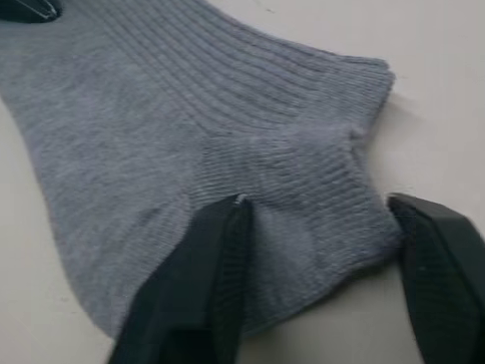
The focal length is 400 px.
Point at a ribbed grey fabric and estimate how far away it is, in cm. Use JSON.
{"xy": [154, 107], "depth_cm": 11.8}
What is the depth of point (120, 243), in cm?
9.4
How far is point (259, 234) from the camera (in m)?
0.09
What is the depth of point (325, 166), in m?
0.09
